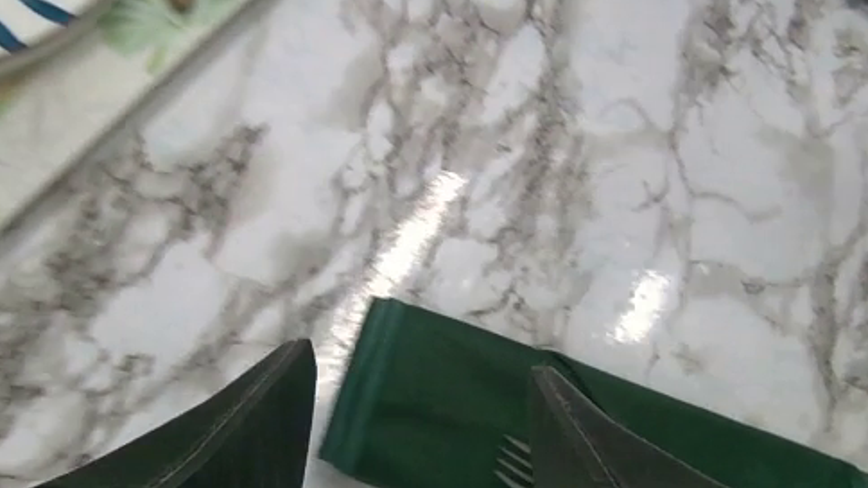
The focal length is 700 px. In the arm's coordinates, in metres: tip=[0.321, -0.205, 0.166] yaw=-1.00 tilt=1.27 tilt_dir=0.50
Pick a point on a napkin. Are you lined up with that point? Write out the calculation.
Napkin: at (434, 386)
Spot straight below the gripper: (350, 474)
Offset right in the image: about 0.033 m
Offset up in the image: about 0.036 m
Image right, in the arm's axes = (cos(yaw), sin(yaw)) = (cos(-1.00), sin(-1.00)) = (0.540, -0.841)
Image up, in the arm's axes = (-sin(yaw), cos(yaw)) = (0.841, 0.540)
Move = offset right * image right + offset up * image up = 0.033 * (0.540, -0.841) + 0.036 * (0.841, 0.540) = (0.048, -0.008) m
Target = tip + move = (0.321, -0.205) + (0.048, -0.008) = (0.369, -0.213) m
Length of the move = sqrt(0.048^2 + (-0.008)^2) = 0.049 m
Lined up (within 0.02 m)? 0.049 >= 0.02, so no
